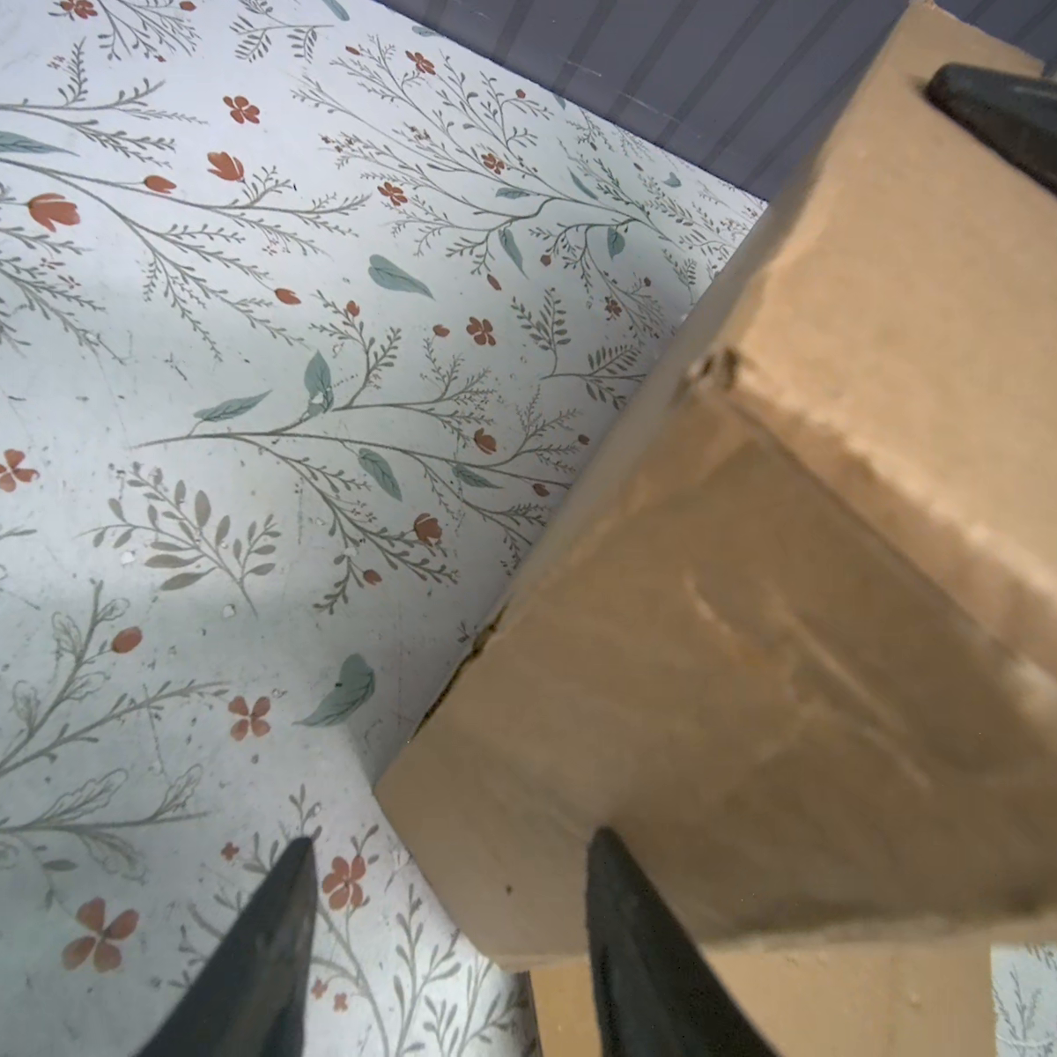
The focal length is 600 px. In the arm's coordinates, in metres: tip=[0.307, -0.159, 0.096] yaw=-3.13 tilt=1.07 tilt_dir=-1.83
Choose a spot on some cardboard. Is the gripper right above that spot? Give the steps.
Cardboard: at (829, 622)
Spot straight below the gripper: (309, 889)
Offset right in the image ≈ 0.010 m
Offset up in the image ≈ 0.017 m
Image right, in the arm's axes = (cos(yaw), sin(yaw)) = (cos(-3.13), sin(-3.13)) = (-1.000, -0.012)
Image up, in the arm's axes = (-sin(yaw), cos(yaw)) = (0.012, -1.000)
Move = offset right × image right + offset up × image up = 0.010 × (-1.000, -0.012) + 0.017 × (0.012, -1.000) = (-0.010, -0.017) m
New position = tip + move = (0.307, -0.159) + (-0.010, -0.017) = (0.297, -0.176) m
Distance to move = √((-0.010)² + (-0.017)²) = 0.01972 m
Lined up (within 0.02 m)? 0.01972 < 0.02, so yes
